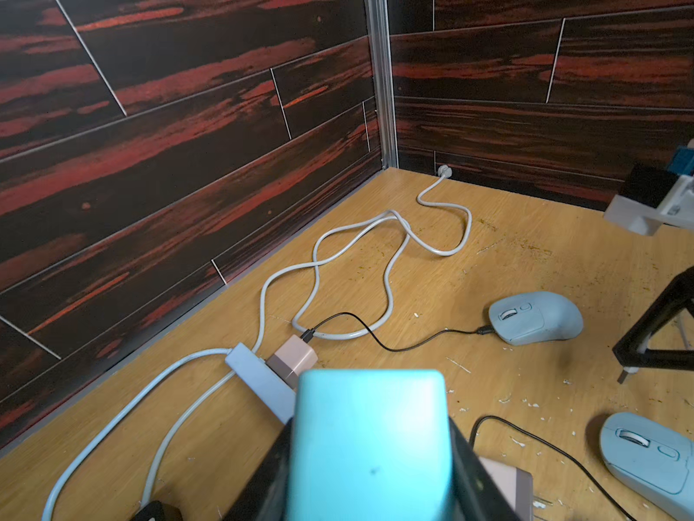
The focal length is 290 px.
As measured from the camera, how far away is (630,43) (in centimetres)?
39.2

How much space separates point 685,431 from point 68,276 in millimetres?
687

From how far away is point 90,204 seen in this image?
37.7 centimetres

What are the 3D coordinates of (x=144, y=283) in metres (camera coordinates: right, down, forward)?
(-0.296, 0.032, 0.448)

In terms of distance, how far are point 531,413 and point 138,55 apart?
1.910 feet

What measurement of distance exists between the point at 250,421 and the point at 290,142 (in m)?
0.436

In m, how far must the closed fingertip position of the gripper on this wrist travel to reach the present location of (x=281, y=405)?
0.235

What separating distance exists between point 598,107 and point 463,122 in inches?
8.90

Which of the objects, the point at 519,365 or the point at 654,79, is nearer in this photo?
the point at 519,365

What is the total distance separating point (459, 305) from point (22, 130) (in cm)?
52.8

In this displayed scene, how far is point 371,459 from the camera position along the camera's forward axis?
2.53 inches

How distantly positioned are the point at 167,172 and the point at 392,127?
505 millimetres

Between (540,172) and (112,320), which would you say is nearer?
(112,320)

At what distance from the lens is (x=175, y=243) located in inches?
18.22

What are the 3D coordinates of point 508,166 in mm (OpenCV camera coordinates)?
(336, -182, 588)

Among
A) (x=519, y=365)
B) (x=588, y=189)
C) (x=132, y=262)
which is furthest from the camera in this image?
(x=588, y=189)

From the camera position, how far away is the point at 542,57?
18.22 inches

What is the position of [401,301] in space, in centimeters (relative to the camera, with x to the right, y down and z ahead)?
(8.2, 5.7, 42.4)

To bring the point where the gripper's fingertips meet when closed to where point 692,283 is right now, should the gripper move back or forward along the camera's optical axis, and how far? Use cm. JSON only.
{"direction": "forward", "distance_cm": 9.0}

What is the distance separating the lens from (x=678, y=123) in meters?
0.398

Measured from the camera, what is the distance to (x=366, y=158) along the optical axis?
0.731 m

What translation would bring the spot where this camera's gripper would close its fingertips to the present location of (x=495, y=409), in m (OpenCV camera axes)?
(0.151, 0.095, 0.202)

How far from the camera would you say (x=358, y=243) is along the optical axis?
0.540m

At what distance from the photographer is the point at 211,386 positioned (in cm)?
38.6

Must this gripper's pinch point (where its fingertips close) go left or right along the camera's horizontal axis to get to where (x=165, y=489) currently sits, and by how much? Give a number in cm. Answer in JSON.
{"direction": "left", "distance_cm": 19.1}

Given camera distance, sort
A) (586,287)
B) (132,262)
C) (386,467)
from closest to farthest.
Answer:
(386,467) → (586,287) → (132,262)

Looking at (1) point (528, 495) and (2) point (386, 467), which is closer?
(2) point (386, 467)
